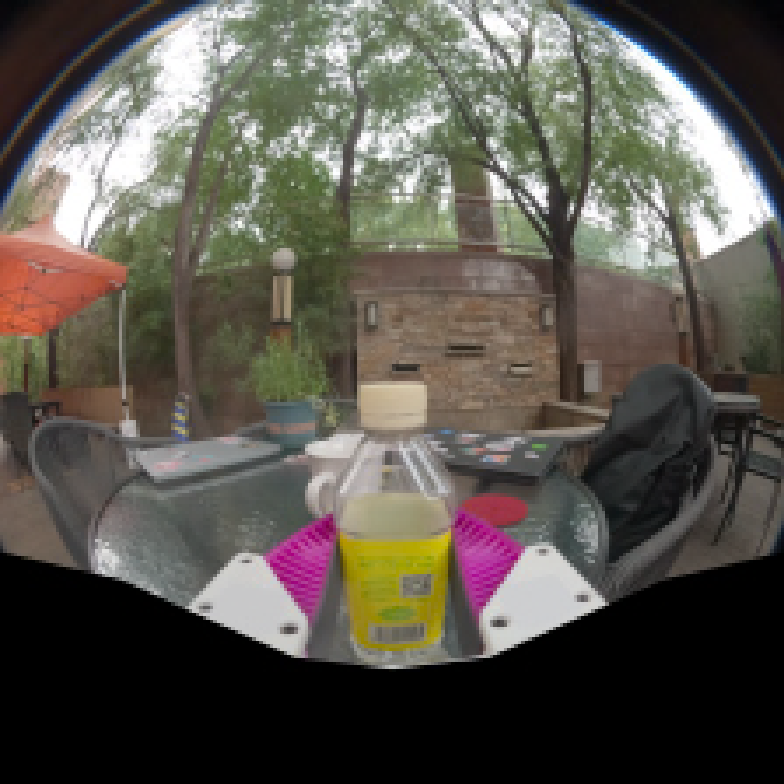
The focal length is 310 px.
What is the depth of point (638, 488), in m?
0.362
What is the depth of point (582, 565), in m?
0.201
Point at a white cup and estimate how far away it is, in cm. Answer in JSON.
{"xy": [327, 460], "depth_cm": 31.2}
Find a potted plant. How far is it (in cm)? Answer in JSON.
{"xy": [288, 379], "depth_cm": 70.6}
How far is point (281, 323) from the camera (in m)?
2.563
